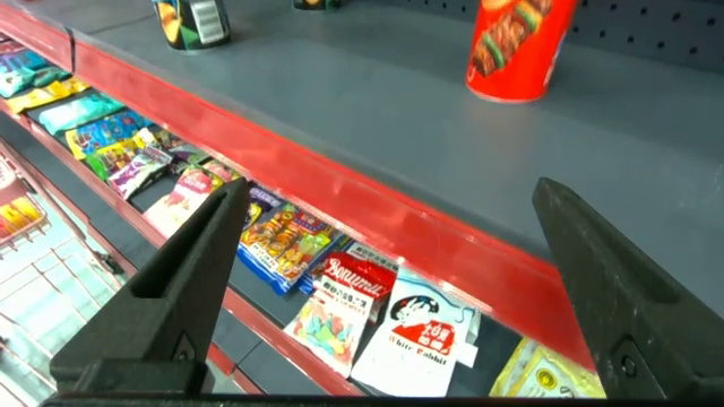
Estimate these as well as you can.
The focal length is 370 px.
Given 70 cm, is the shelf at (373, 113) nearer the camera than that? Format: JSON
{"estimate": true}
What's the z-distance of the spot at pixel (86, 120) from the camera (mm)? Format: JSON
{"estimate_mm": 1048}
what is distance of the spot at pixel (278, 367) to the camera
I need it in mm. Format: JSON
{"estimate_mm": 960}
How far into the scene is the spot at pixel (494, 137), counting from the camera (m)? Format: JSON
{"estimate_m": 0.263}
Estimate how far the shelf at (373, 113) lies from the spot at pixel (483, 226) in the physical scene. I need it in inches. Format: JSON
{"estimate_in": 5.0}
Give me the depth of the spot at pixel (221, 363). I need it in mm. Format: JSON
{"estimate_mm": 962}
